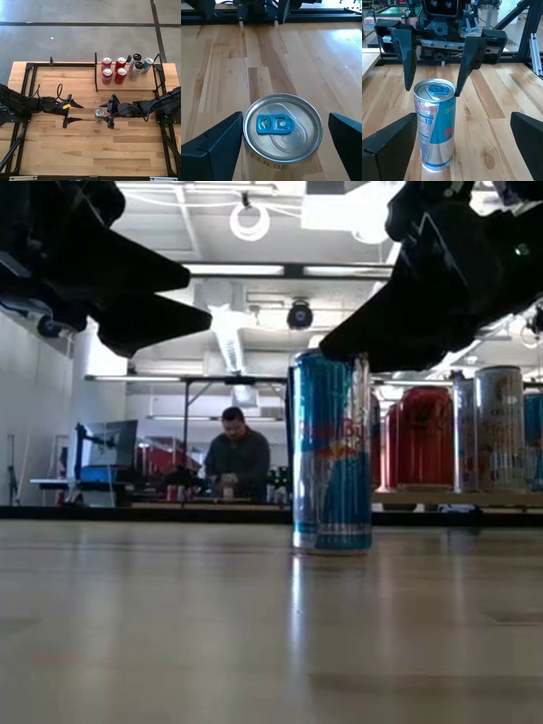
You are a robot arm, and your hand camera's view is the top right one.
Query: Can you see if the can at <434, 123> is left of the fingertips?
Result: yes
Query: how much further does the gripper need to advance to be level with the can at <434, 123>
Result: 7.2 centimeters in the pointing direction.
